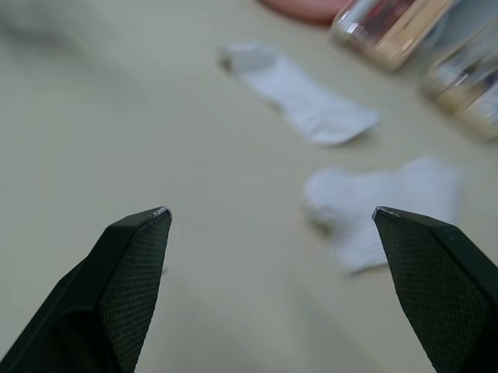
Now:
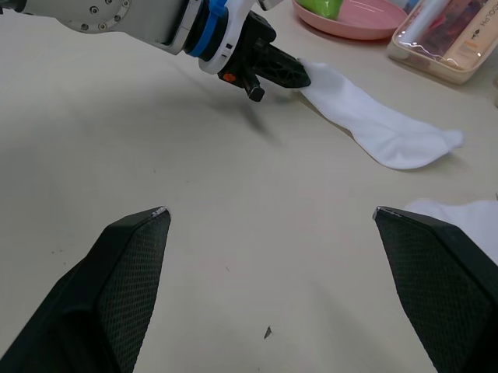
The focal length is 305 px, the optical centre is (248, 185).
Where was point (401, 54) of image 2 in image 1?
[341, 39]
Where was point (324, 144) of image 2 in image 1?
[253, 117]
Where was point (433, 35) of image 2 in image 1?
[370, 23]
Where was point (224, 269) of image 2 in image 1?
hidden
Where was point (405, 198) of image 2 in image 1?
[321, 170]
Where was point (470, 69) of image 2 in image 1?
[399, 58]
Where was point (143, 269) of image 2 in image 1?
on the gripper
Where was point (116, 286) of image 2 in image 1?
on the gripper
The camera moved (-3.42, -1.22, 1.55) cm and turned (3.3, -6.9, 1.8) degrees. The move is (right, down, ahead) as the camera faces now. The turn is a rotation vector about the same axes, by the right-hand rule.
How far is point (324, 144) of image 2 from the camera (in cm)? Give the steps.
Match in image 1: (253, 117)
Lens distortion: small
Corrected for the turn = (253, 117) rotated by (-3.3, 6.9, -1.8) degrees = (288, 134)
Disparity in x = 288 − 324 = -36 px
Pixels from centre = 288 − 248 = 40 px
Depth = (focal length × move right − pixels from centre × move ahead) / disparity = (305 × (-3.42) − 40 × 1.55) / (-36) = (-1043.1 − 62) / (-36) = -1105.1 / (-36) = 30.7 cm
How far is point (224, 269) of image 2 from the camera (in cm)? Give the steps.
Match in image 1: hidden, so can't triangulate
Depth by eye ≈ 19.3 cm
